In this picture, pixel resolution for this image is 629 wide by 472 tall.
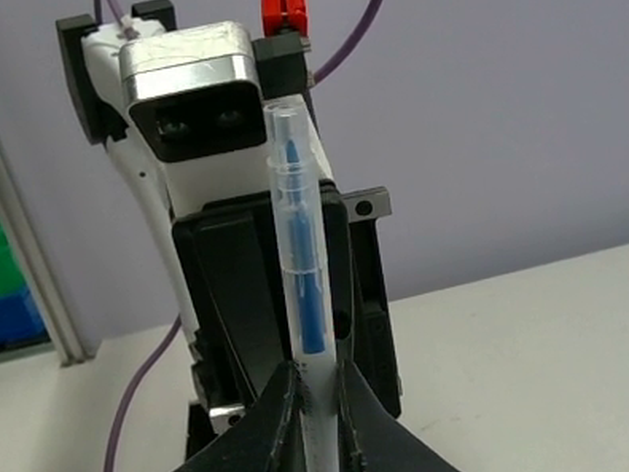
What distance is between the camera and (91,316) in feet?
2.836

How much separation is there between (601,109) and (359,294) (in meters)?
0.735

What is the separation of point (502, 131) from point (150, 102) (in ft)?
2.342

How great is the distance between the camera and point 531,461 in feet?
1.753

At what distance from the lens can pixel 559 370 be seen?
0.643 meters

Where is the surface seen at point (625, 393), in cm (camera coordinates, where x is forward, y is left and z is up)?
(58.9, -30.1, -15.2)

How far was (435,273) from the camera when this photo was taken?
89.8 cm

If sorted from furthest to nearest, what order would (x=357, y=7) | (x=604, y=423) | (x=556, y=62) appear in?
(x=556, y=62)
(x=357, y=7)
(x=604, y=423)

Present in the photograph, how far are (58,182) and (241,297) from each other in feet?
2.160

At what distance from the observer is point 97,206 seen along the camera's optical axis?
2.649 ft

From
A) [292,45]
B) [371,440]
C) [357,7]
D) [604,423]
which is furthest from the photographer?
[357,7]

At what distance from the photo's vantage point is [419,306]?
0.817 meters

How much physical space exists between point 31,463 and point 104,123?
15.25 inches

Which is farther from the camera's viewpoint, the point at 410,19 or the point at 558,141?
the point at 558,141

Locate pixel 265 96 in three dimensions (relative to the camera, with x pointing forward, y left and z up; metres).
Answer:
(0.212, 0.016, 0.046)

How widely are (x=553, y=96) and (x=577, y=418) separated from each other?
43.7 cm

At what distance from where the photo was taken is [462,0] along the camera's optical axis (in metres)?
0.767

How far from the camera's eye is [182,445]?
90 mm

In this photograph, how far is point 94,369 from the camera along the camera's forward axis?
823 millimetres

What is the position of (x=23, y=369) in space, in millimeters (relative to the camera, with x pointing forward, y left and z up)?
(862, 405, -185)

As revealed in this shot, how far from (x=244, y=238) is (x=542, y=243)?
2.545 feet

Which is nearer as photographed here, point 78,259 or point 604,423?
point 604,423

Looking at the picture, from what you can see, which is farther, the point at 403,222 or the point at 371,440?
the point at 403,222
